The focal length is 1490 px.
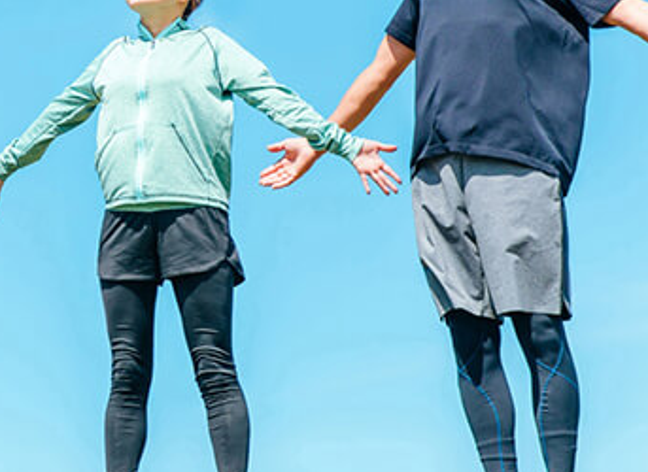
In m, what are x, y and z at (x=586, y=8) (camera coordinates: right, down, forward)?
(1.61, -1.40, 9.14)

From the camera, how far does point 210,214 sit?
9293 millimetres

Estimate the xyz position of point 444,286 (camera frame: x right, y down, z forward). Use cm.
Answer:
(74, 31, 915)

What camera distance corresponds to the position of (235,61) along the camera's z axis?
9531 millimetres

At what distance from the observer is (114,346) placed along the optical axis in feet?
31.4

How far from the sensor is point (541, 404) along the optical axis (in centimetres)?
887

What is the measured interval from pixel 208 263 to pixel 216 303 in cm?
26

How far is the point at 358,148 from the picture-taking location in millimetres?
9233

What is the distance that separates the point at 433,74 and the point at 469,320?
1535 mm

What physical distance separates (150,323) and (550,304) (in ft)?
8.45

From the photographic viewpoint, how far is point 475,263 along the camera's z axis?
30.0ft

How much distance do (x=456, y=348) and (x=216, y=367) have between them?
4.88 ft

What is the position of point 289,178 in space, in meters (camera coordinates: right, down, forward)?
(-0.22, -0.38, 9.99)

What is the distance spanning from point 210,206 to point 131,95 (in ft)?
2.94

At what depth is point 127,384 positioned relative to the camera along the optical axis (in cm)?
956

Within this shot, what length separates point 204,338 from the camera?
9282mm

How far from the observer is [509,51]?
8.98m

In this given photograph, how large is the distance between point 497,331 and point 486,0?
204 centimetres
